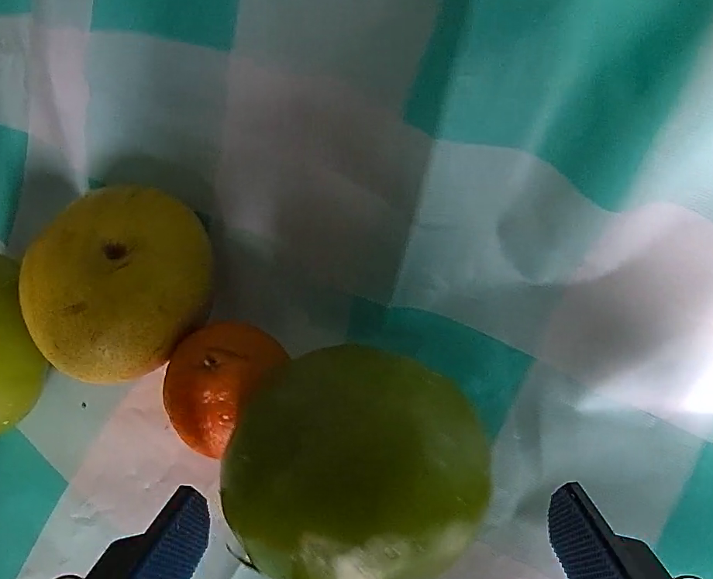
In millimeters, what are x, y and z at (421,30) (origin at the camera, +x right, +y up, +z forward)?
(13, 56, 91)

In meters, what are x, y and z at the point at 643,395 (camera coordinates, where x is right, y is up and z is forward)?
(0.080, -0.027, 0.113)

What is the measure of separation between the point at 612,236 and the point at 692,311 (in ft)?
0.094

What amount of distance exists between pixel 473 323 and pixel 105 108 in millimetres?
141

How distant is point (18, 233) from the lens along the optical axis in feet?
0.608

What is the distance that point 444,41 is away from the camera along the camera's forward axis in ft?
0.293

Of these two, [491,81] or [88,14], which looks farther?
[88,14]

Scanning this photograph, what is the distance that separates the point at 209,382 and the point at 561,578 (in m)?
0.113

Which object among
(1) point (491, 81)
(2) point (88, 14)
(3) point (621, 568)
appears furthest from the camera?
(2) point (88, 14)

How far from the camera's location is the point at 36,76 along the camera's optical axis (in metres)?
0.146

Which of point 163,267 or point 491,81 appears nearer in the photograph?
point 491,81

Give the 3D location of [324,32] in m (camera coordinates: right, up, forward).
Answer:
(-0.008, 0.061, 0.102)

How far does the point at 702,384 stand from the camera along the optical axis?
0.332 feet

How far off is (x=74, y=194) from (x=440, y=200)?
5.90 inches

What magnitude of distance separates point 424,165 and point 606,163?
0.137ft

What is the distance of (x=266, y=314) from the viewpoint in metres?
0.152

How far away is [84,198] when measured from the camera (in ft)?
0.413

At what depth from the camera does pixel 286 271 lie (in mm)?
147

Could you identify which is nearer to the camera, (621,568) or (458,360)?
(621,568)

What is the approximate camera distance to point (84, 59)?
0.132 m

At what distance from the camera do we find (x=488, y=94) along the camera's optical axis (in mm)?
91

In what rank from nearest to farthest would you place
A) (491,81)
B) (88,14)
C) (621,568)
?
(621,568) < (491,81) < (88,14)

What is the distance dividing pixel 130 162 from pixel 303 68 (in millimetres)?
78
